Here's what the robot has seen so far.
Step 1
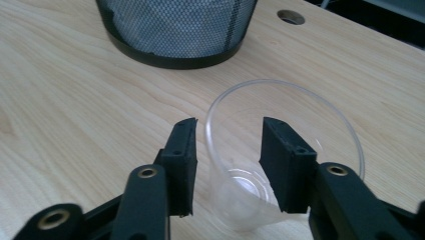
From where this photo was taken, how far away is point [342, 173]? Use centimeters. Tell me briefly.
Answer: It's roughly 6.7 centimetres from the lens.
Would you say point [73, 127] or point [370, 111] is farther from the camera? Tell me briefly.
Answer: My answer is point [370, 111].
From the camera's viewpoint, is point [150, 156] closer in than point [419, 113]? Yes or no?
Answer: yes
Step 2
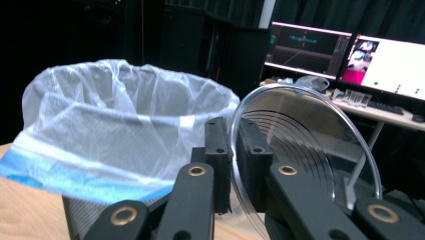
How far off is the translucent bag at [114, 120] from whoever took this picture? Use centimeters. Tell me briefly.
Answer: 17.2 centimetres from the camera.
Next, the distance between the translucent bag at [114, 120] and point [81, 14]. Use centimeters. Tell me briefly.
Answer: I get 133.7 centimetres.
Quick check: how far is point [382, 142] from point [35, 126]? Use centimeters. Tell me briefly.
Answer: Around 205.9 centimetres, point to point.
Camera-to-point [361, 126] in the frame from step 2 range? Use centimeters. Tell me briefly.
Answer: Approximately 162.3 centimetres.
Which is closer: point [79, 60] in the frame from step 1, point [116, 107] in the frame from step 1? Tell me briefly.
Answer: Point [116, 107] in the frame from step 1 is nearer the lens.
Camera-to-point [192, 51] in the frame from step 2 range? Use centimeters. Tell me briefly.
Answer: Close to 159.8 centimetres.
